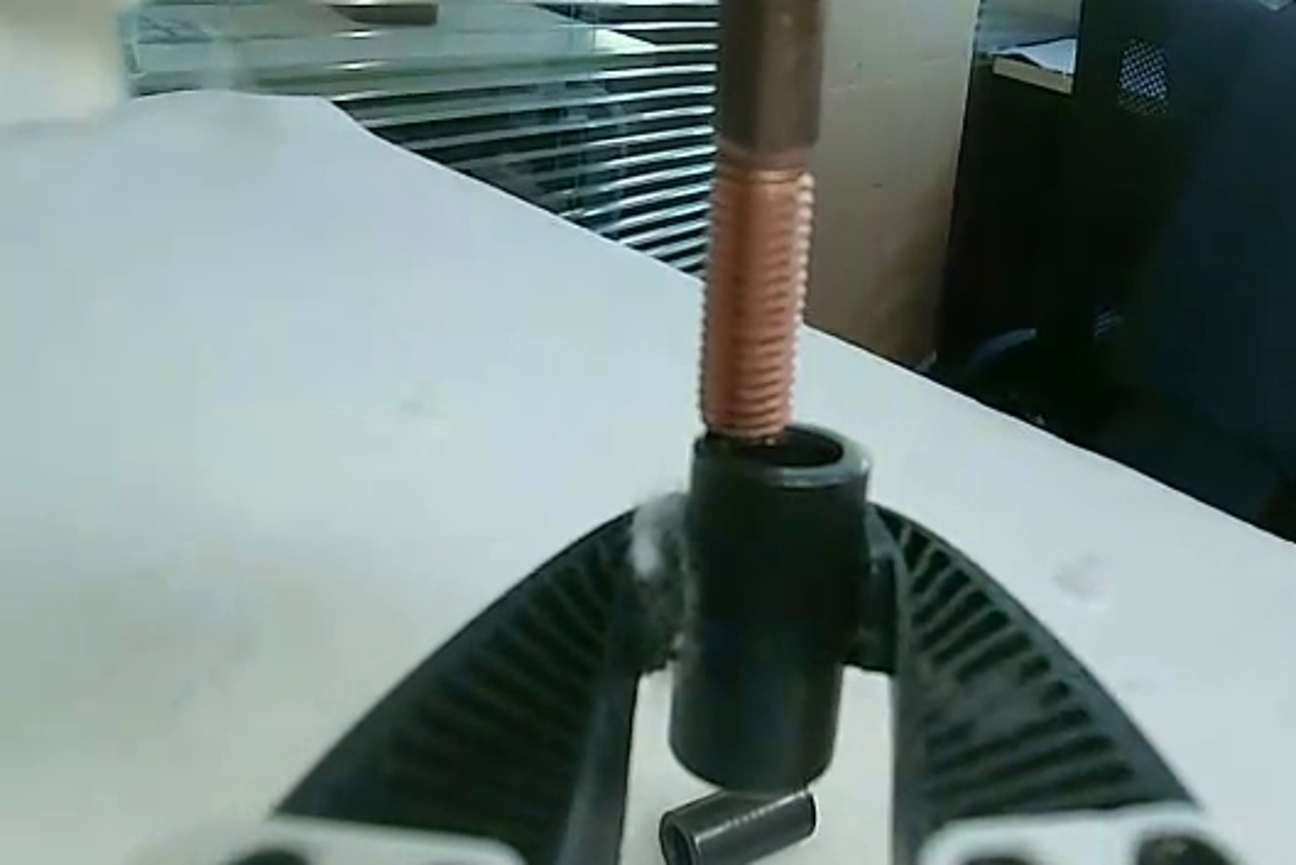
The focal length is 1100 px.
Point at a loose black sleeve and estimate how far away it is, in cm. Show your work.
Position in the image: (736, 836)
Opposite edges: (665, 857), (813, 798)
Apparent size = sqrt((813 - 665)^2 + (857 - 798)^2) = 159 px
Actual size: about 3.9 cm
Distance = focal length * actual size / apparent size = 1100 * 3.9 / 159 = 27.0 cm
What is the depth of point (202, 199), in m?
0.560
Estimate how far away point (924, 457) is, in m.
0.461
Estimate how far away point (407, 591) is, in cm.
31.9
